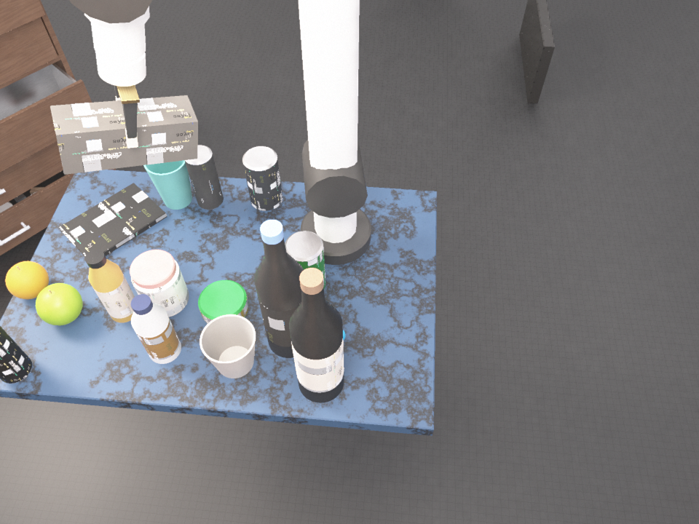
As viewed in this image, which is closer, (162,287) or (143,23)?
(143,23)

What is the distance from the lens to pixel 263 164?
45.09 inches

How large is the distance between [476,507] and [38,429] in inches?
46.12

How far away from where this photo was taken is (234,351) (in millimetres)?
1044

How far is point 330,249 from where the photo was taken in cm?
113.4

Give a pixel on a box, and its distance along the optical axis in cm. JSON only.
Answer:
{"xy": [105, 134], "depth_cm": 88.3}

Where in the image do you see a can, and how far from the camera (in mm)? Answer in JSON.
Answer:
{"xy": [223, 300], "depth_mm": 1069}

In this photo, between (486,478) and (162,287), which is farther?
(486,478)

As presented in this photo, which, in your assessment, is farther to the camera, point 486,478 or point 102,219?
point 486,478

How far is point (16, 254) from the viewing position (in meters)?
1.996

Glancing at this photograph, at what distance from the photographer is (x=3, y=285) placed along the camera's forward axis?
1922mm

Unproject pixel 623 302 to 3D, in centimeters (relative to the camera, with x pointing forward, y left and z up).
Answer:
(187.4, -84.1, -12.4)

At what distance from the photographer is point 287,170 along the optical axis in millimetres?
2218

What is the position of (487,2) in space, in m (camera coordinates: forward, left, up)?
(2.869, -0.648, 1.220)

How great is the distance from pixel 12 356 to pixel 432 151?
165.2 centimetres

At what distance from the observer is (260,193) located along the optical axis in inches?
46.89

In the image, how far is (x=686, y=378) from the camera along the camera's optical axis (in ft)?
5.652

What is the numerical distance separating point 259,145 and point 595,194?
48.42 inches

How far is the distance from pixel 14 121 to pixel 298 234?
112.0cm
